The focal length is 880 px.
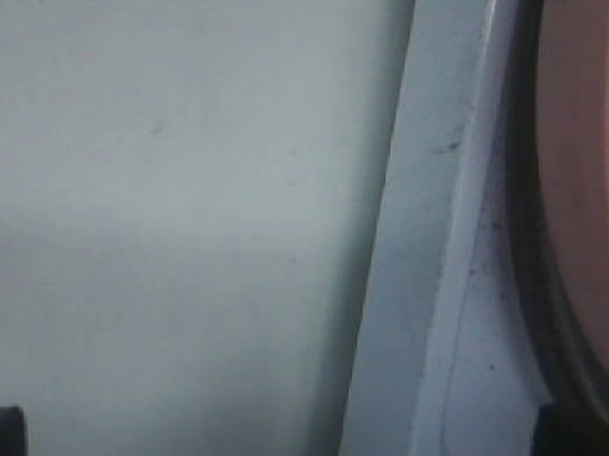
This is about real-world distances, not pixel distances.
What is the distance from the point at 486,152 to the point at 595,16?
4.6 centimetres

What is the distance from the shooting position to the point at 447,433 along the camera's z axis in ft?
0.682

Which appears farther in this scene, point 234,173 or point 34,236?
point 234,173

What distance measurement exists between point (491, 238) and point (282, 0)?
7.7cm

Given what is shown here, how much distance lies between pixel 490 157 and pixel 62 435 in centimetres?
12.1

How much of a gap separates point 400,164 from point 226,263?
0.169ft

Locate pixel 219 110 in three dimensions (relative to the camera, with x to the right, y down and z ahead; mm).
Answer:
(-21, -29, 216)

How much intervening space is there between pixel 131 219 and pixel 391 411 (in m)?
0.077

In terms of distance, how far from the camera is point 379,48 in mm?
233

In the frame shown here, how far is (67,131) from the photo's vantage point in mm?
200

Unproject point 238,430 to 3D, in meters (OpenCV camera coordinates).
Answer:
(-0.018, 0.054, 0.234)

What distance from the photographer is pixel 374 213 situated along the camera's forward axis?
0.242 metres

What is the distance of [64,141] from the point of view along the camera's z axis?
0.200m

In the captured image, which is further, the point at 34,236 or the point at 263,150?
the point at 263,150

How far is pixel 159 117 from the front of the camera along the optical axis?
0.209 m

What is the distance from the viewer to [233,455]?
0.771 feet

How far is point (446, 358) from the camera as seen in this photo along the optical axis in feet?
0.655

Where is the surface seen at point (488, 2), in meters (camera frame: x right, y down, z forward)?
(0.038, -0.047, 0.186)

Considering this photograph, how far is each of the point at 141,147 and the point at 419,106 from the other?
0.066 metres

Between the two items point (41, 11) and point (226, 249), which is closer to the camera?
point (41, 11)

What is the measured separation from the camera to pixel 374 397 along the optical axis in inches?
8.32
